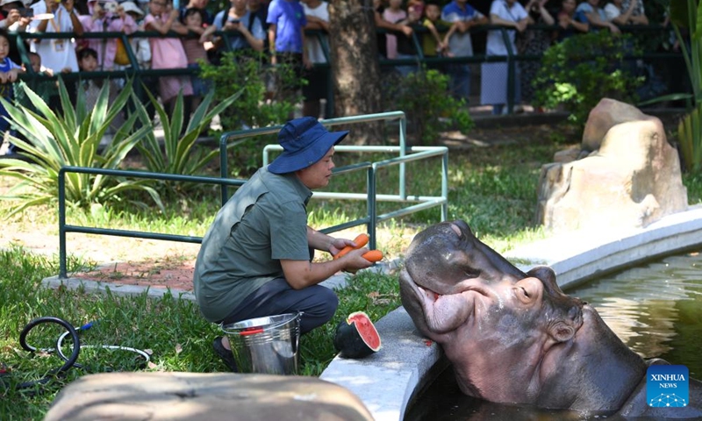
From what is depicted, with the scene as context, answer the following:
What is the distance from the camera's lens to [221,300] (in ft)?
16.8

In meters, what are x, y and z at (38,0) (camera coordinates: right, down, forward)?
(-3.50, -2.35, 11.70)

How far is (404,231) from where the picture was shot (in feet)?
28.1

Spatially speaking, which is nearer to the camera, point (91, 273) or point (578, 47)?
point (91, 273)

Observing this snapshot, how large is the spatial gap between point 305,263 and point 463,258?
2.57ft

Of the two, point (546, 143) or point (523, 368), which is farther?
point (546, 143)

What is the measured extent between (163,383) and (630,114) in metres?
7.00

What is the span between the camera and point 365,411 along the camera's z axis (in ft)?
10.5

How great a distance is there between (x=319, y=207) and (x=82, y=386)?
6418 mm

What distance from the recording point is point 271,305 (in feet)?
16.7

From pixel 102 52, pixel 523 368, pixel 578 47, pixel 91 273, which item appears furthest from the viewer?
pixel 578 47

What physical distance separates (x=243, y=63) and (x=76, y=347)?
7.13m

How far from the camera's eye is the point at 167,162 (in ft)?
32.8

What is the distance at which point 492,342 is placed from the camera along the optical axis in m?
5.01

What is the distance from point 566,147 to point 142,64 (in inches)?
220

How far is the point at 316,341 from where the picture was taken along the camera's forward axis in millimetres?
5555

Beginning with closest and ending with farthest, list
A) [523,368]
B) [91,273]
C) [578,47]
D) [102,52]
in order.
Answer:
[523,368] < [91,273] < [102,52] < [578,47]

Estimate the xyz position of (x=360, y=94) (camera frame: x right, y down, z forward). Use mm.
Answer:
(110, -1382, 12438)

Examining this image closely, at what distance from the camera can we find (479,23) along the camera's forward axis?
48.3 ft

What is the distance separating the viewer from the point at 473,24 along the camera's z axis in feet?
48.2

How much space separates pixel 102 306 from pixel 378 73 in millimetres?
6972

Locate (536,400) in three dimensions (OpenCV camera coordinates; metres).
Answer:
(0.90, 0.92, 5.05)

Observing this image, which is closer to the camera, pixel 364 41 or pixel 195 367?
pixel 195 367
